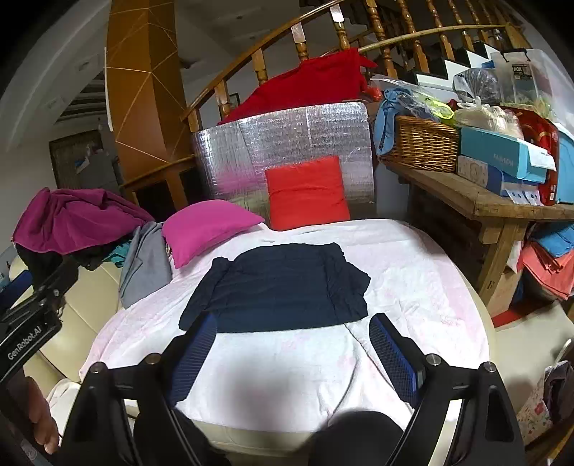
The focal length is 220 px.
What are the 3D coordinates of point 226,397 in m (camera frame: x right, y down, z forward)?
(-0.136, 0.311, 0.380)

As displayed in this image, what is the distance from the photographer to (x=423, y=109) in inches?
21.74

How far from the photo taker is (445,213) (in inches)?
34.99

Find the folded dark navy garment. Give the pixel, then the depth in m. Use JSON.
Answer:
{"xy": [276, 290], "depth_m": 0.559}

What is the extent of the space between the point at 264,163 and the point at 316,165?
0.30 meters

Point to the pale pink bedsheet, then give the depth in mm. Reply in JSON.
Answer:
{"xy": [287, 358], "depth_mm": 445}

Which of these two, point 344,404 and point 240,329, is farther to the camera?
point 240,329

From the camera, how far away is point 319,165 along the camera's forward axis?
112.6 centimetres

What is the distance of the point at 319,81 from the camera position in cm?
92.3

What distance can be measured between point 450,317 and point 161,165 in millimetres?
1394

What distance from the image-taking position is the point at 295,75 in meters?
0.92

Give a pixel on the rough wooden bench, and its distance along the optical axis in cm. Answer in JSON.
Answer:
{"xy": [466, 201], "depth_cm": 43.5}

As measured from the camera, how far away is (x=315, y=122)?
3.388ft

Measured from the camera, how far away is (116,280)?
0.74 m

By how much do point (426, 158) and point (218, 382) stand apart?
98.7 cm

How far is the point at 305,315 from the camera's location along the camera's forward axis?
50.4cm

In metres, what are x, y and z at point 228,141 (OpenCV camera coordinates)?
(-0.358, -0.629, 1.117)

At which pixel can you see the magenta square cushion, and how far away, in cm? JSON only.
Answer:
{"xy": [205, 229], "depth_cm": 82.1}

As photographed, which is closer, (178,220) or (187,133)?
(178,220)

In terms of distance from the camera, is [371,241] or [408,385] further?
[371,241]

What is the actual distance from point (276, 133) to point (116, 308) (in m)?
1.17
